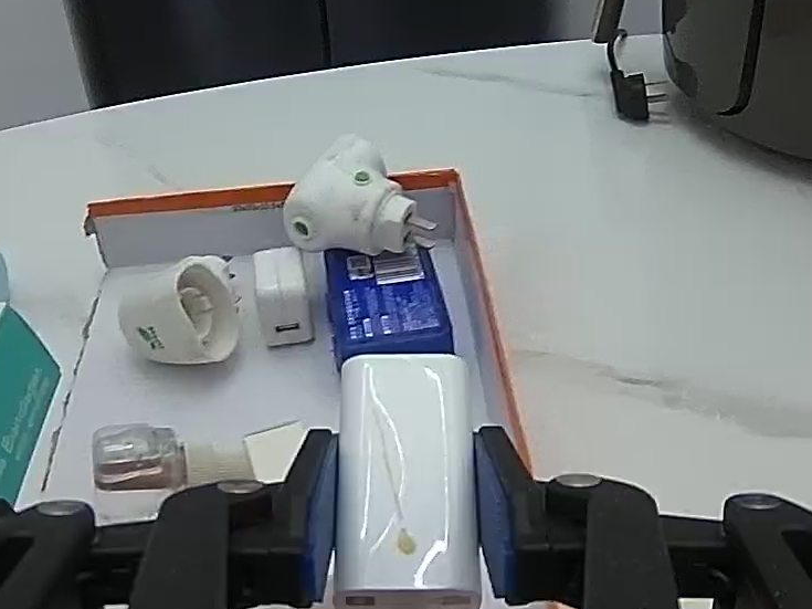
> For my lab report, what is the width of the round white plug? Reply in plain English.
Looks like 6.5 cm.
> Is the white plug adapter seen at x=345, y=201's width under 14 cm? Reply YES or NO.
YES.
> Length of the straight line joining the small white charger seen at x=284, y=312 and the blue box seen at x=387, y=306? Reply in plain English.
Approximately 5.5 cm.
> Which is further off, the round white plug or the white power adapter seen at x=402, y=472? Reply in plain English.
Probably the round white plug.
